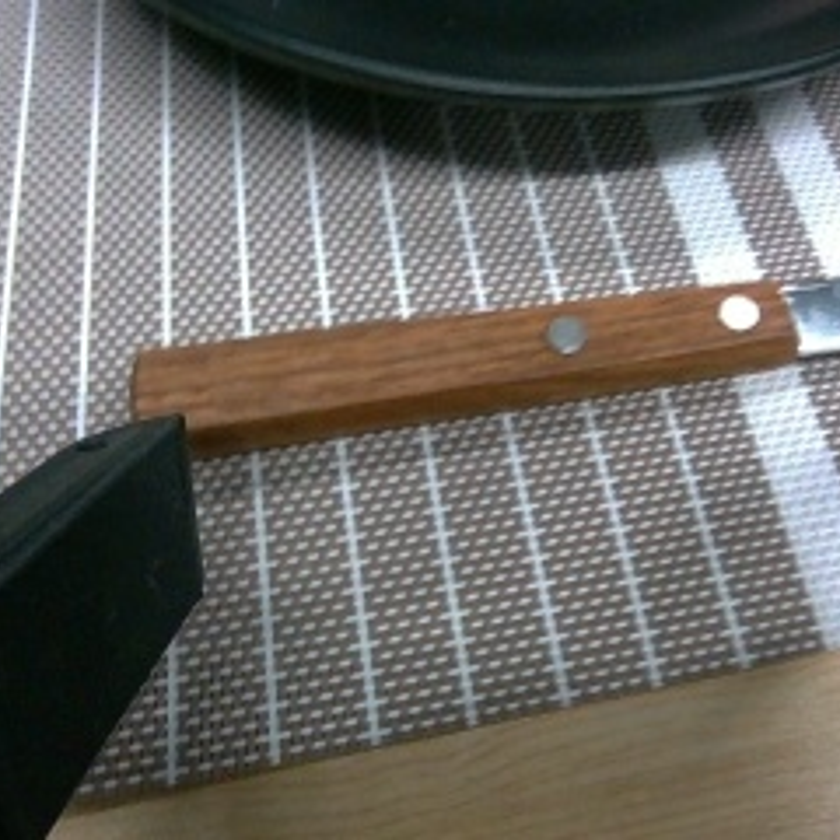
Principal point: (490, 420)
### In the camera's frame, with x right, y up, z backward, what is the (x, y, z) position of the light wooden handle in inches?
[-1.2, 0.1, -4.1]

